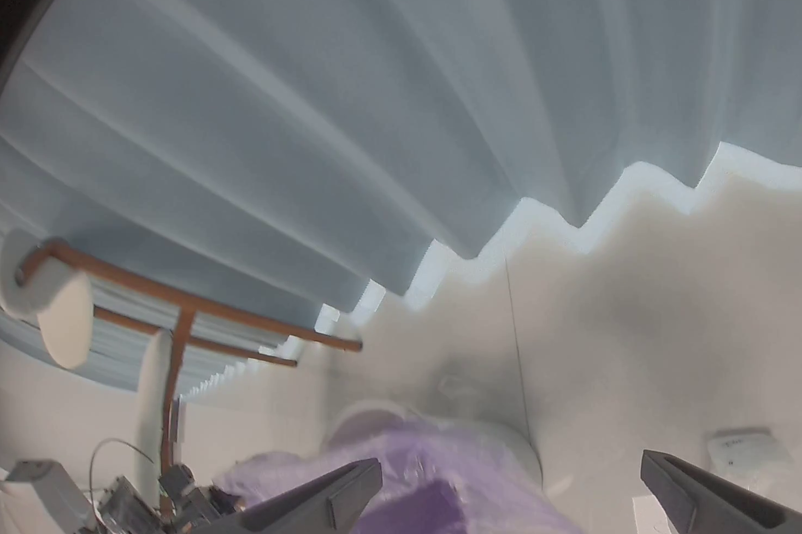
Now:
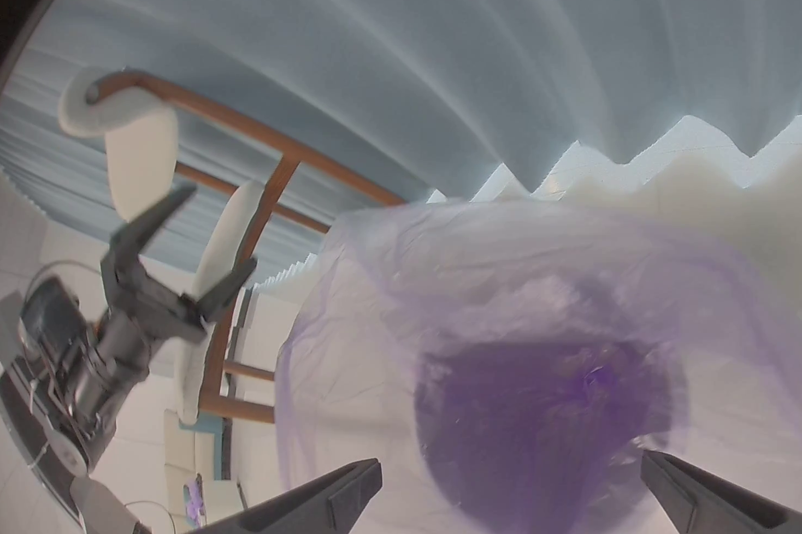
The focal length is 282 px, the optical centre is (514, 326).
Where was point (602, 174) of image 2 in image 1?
[459, 269]
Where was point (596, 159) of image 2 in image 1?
[451, 257]
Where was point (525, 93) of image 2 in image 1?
[373, 217]
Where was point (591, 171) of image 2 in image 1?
[450, 268]
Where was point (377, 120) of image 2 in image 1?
[256, 257]
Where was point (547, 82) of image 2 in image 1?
[390, 202]
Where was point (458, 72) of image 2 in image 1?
[308, 217]
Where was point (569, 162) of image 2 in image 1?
[431, 262]
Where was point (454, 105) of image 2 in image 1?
[312, 245]
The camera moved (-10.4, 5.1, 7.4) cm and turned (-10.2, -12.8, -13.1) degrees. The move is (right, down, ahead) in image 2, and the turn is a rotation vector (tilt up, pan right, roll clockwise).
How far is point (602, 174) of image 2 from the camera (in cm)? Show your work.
Match in image 1: (459, 269)
Lens distortion: too large to triangulate
Depth by eye ≈ 47.3 cm
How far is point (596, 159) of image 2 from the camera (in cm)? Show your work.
Match in image 1: (451, 257)
Lens distortion: too large to triangulate
Depth by eye ≈ 48.5 cm
